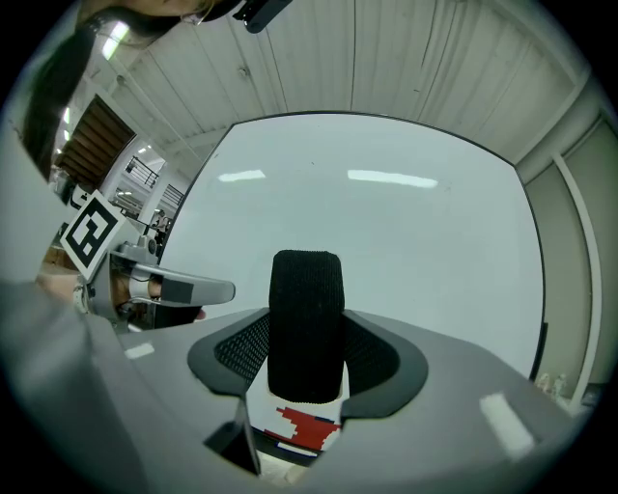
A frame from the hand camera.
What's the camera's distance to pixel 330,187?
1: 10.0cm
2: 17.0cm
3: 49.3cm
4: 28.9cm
4
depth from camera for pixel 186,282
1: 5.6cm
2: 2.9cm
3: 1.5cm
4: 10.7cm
4
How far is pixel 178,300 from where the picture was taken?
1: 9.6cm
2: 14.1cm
1
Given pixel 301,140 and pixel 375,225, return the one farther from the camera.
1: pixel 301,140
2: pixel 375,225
1
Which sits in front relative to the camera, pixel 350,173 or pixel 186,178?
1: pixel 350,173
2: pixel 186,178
1
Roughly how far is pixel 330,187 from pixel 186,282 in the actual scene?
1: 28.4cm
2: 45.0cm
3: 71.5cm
1
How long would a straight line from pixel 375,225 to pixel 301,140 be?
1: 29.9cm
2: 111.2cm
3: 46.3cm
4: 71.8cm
1
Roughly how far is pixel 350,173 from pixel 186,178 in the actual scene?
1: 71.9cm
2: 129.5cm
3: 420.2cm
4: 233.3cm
3
